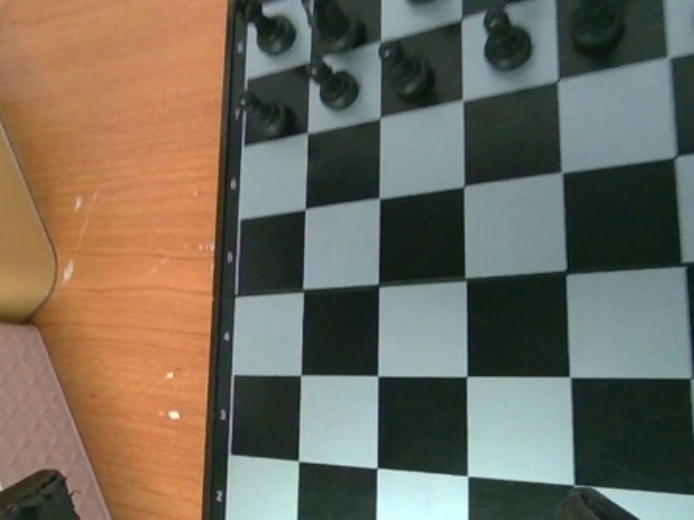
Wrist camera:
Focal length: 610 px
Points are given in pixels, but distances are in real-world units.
Distance from point (482,255) to point (317,333)? ~6.7 centimeters
Distance from point (138,428) to point (122,217)? ~10.8 centimeters
Distance from point (660,517) to point (630,188)? ~9.5 centimeters
Quick one: point (138,428) or point (630,188), which is farther out from the camera? Point (138,428)
I'd like the distance from the camera to point (660,517). ~16.8 centimeters
What distance is point (122,217) from the camera at? ~31.1 centimeters
